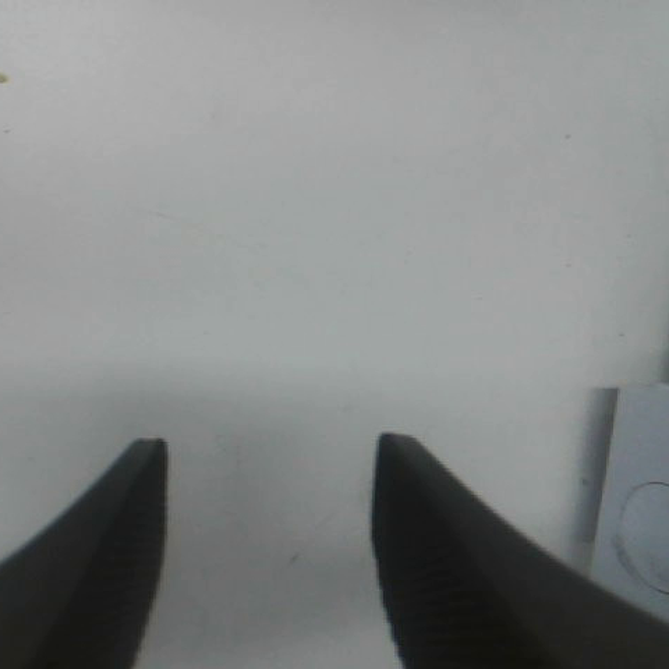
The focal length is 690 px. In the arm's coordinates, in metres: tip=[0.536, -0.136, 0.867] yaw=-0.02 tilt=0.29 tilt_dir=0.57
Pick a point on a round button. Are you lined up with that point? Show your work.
Round button: pixel (662, 533)
Where the gripper would land: (176, 332)
Error right in the image ≈ 0.153 m
Error up in the image ≈ -0.064 m
Image right, in the arm's axes = (cos(yaw), sin(yaw)) = (cos(-0.02), sin(-0.02)) = (1.000, -0.020)
Image up, in the arm's axes = (-sin(yaw), cos(yaw)) = (0.020, 1.000)
Move = error right × image right + error up × image up = 0.153 × (1.000, -0.020) + (-0.064) × (0.020, 1.000) = (0.152, -0.067) m
New position = tip + move = (0.536, -0.136) + (0.152, -0.067) = (0.688, -0.203) m
Distance to move = √(0.152² + (-0.067)²) = 0.166 m
Lined up (within 0.02 m)? 0.166 ≥ 0.02, so no
